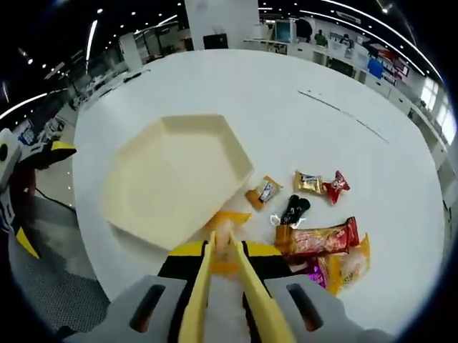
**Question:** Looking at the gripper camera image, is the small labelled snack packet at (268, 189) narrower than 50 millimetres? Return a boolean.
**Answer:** True

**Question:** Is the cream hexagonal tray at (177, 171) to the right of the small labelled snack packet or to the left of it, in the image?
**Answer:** left

